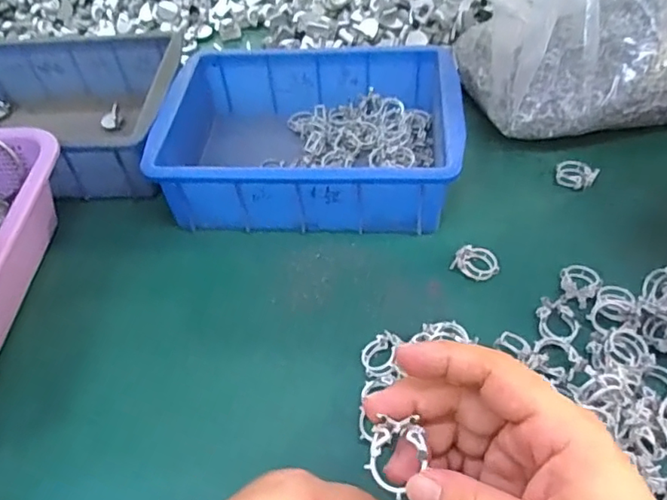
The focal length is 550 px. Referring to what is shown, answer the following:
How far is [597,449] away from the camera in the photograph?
19.5cm

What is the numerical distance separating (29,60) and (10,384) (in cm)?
35.5

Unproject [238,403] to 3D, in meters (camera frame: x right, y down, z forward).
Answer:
(-0.062, 0.100, 0.356)

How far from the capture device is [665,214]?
0.424 m

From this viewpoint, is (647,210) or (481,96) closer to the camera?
(647,210)

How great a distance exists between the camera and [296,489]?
9.47 inches

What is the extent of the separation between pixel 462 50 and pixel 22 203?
41.9cm

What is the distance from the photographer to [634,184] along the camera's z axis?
451 mm

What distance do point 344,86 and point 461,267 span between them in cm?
22.2

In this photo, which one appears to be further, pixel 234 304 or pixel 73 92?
pixel 73 92

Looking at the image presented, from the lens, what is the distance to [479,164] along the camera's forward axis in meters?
0.497

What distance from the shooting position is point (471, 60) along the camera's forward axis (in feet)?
1.744

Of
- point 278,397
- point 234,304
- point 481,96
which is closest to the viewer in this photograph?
point 278,397

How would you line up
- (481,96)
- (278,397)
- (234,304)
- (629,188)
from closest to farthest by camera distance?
(278,397) → (234,304) → (629,188) → (481,96)

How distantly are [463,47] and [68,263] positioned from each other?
42.2 centimetres

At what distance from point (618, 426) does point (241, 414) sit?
0.724 ft

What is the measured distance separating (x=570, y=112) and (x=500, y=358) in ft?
1.077

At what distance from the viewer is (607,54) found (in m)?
0.466

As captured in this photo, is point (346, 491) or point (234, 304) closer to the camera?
point (346, 491)

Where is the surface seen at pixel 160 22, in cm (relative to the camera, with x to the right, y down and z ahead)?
(-20.8, -27.4, 66.0)

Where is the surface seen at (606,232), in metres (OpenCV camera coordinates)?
(0.212, -0.014, 0.430)

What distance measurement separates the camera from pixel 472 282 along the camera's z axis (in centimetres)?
41.1

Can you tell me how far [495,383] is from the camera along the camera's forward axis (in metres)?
0.209
